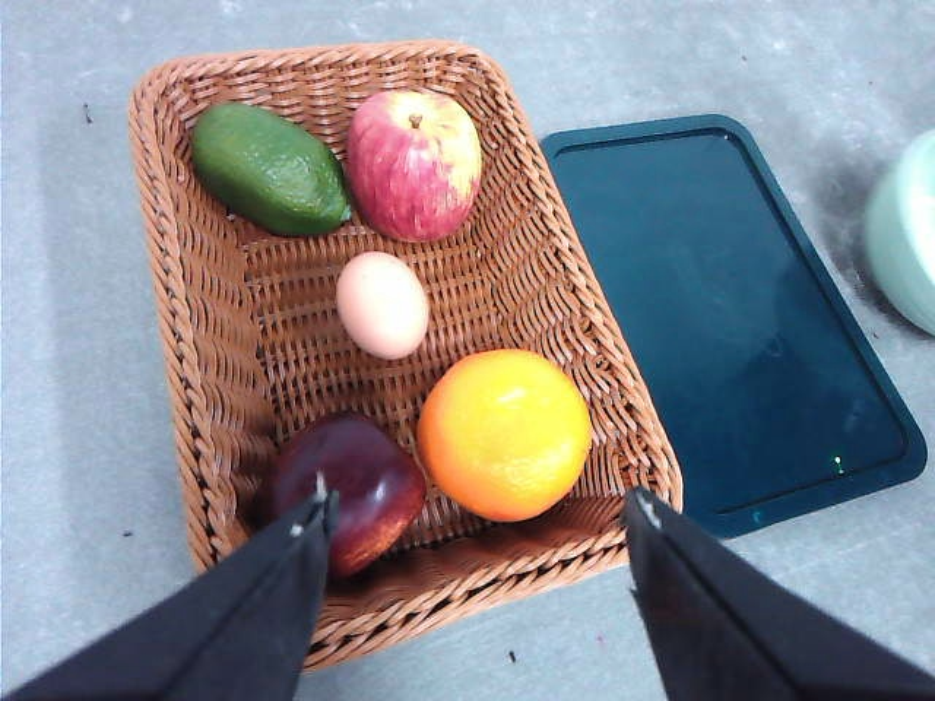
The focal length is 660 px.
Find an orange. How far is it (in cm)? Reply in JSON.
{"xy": [504, 424], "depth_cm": 27.8}
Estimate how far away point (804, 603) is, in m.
0.085
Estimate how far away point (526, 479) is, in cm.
27.5
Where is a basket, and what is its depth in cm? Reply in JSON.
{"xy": [260, 358], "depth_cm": 33.4}
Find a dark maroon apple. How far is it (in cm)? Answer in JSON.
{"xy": [361, 463], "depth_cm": 26.1}
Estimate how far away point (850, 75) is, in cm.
53.4
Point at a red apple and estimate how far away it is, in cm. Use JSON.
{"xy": [414, 146], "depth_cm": 32.0}
